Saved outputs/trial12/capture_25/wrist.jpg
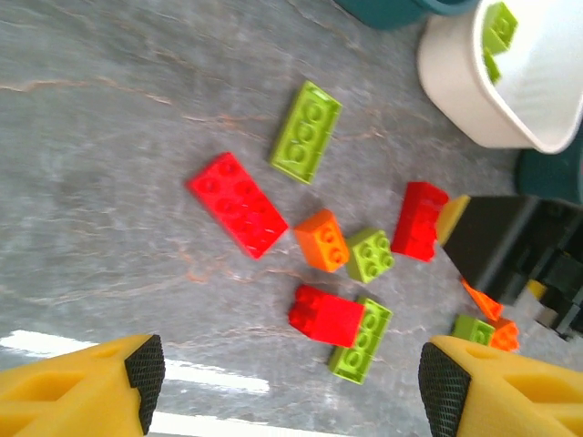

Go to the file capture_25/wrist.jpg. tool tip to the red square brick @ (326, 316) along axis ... 120mm
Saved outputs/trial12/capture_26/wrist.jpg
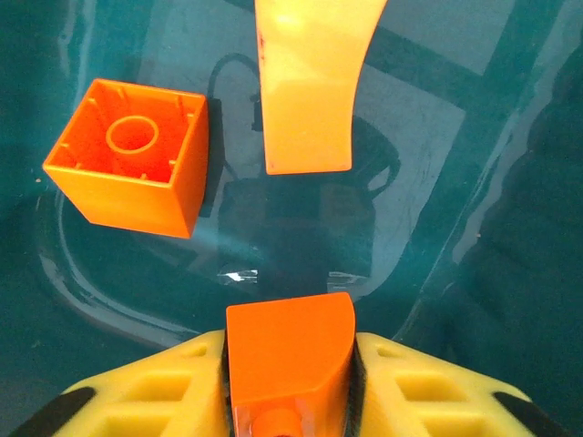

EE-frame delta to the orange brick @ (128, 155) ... Left: 42mm / up: 47mm / forward: 19mm
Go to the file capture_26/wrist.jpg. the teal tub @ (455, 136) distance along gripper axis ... 41mm
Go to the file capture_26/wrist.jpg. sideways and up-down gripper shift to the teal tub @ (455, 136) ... Right: 50mm / up: 47mm
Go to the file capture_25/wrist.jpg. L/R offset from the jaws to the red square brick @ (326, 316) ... Right: 24mm
